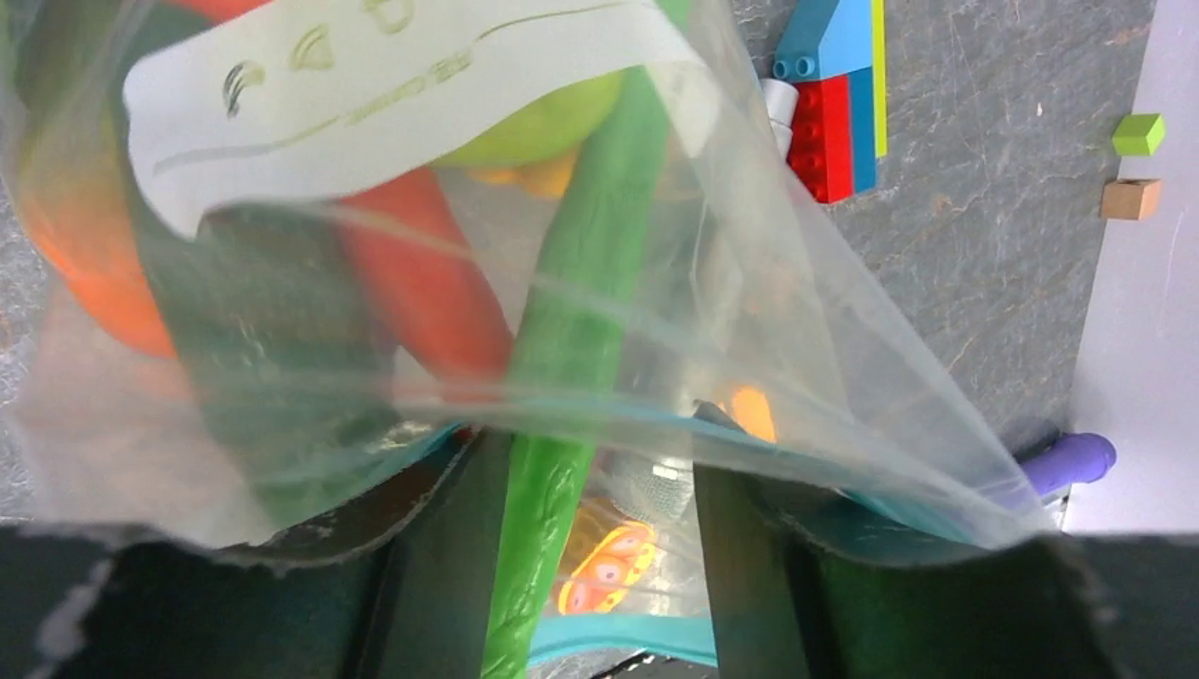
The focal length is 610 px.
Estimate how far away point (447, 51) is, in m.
0.220
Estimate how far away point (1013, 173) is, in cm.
46.2
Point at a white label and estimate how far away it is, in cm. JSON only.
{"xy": [327, 92], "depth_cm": 21.7}
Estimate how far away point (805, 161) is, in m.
0.327
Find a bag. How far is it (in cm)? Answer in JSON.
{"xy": [406, 218], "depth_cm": 23.2}
